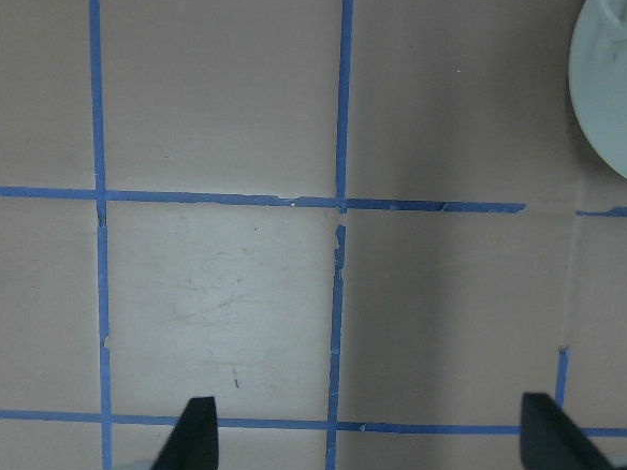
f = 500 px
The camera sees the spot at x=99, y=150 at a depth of 19.3in.
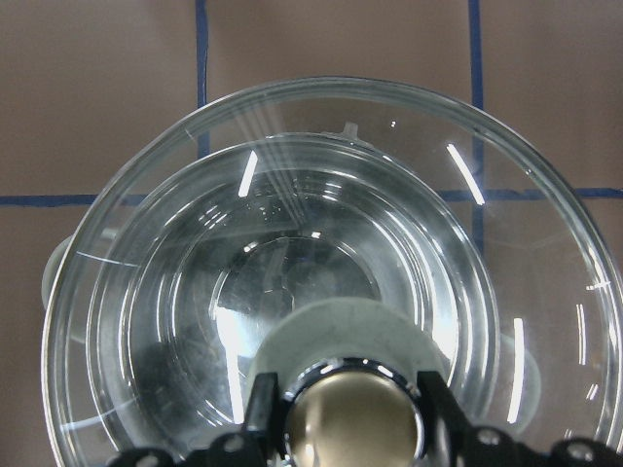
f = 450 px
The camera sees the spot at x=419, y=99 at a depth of 7.7in.
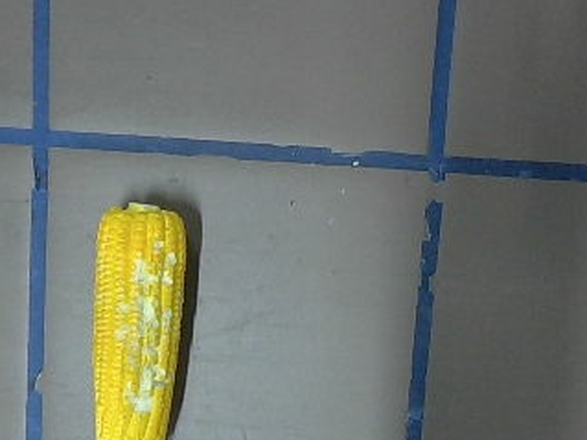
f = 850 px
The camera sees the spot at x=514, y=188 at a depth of 20.0in.
